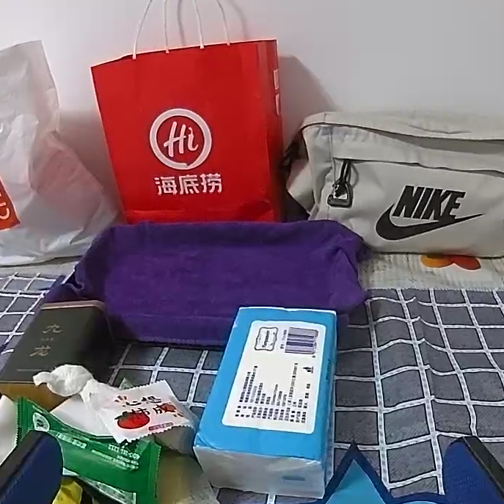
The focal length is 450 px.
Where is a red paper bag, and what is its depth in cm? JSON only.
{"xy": [191, 117], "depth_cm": 53.8}
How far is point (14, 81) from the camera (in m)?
0.466
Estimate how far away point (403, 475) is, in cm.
31.4
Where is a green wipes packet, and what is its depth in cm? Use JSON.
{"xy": [122, 472], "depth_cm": 27.5}
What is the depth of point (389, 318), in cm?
46.4
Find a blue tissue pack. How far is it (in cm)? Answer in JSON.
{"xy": [265, 428], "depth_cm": 30.1}
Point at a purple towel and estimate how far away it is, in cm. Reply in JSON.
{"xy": [175, 282], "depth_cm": 55.6}
